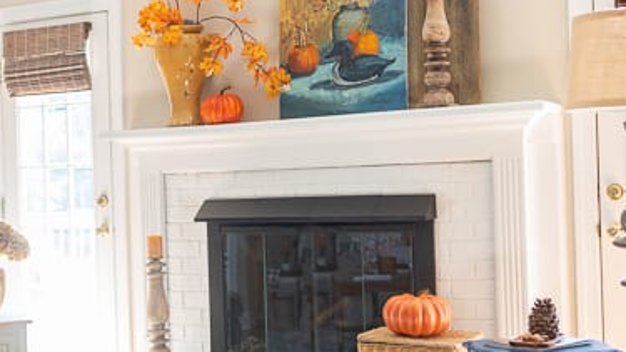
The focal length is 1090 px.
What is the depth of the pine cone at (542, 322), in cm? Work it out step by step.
Edges: (545, 296), (545, 342)
True span ≈ 13.6 cm
Apparent span = 342 − 296 = 46 px
Distance from the camera = focal length × true span / apparent span = 1090 × 13.6 / 46 = 322.3 cm
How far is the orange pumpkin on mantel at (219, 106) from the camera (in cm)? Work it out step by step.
Edges: (199, 107), (244, 107)
True span ≈ 19.3 cm
Apparent span = 244 − 199 = 45 px
Distance from the camera = focal length × true span / apparent span = 1090 × 19.3 / 45 = 467.5 cm
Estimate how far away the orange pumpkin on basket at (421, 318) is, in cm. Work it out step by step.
Edges: (381, 315), (451, 315)
True span ≈ 25.6 cm
Apparent span = 451 − 381 = 70 px
Distance from the camera = focal length × true span / apparent span = 1090 × 25.6 / 70 = 398.6 cm
